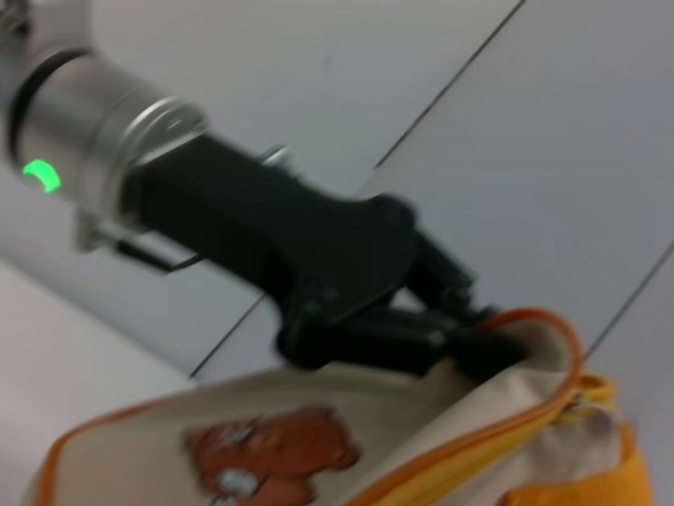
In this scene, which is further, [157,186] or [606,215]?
[606,215]

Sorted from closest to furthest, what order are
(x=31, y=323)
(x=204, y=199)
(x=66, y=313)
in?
(x=204, y=199) < (x=31, y=323) < (x=66, y=313)

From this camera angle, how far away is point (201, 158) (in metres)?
0.224

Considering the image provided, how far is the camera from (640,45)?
0.726 meters

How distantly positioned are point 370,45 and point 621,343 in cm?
46.4

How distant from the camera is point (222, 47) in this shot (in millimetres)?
708

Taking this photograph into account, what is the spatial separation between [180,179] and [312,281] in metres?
0.060

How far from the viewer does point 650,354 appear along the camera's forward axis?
0.555 m

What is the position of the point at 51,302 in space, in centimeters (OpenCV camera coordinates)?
(-30.8, 5.0, 67.7)

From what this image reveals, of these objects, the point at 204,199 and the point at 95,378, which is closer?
the point at 204,199

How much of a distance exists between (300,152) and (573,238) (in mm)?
345

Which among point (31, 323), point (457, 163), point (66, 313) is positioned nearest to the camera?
point (31, 323)

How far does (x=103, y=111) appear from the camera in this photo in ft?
0.713

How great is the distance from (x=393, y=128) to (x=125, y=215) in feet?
2.196

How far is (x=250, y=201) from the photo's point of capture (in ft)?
0.700

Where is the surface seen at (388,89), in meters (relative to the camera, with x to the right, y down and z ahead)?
(0.058, -0.217, 0.839)

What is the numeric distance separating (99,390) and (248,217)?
16.81 inches

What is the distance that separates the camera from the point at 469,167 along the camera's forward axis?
2.552ft

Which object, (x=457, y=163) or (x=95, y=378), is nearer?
(x=95, y=378)

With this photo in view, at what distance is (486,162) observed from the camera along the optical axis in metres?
0.767

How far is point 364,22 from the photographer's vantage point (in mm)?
788

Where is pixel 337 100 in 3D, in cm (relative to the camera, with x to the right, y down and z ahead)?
(-0.8, -19.4, 80.6)
